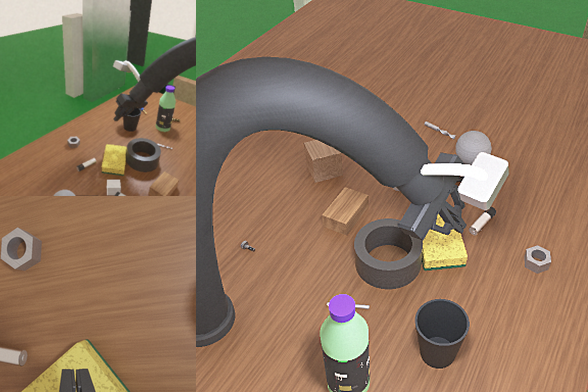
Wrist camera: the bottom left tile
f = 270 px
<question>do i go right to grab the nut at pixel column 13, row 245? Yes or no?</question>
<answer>No</answer>
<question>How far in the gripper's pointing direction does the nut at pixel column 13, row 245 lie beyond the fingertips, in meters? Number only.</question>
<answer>0.175</answer>
